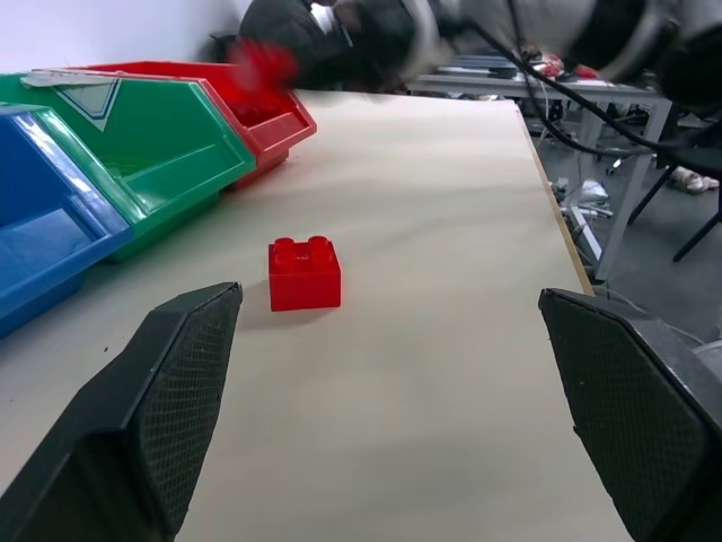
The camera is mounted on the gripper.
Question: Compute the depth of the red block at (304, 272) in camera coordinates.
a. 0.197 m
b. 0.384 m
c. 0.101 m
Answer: a

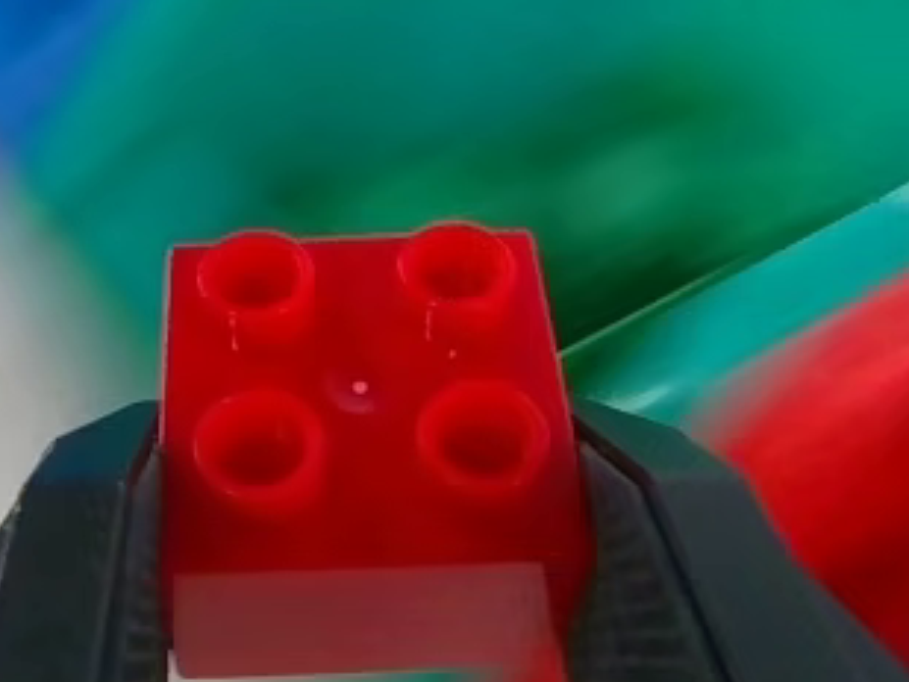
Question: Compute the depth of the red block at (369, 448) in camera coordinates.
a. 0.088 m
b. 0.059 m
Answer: a

